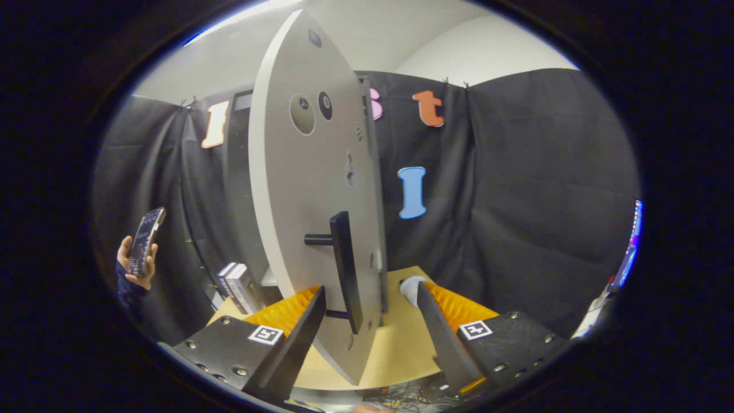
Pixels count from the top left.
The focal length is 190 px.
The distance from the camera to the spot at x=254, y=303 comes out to 59.9 centimeters.
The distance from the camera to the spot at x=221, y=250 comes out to 71.6 centimeters.
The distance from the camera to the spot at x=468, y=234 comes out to 115.0 centimeters.
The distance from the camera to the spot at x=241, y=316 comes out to 55.3 centimeters.
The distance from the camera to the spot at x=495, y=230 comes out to 94.7 centimeters.
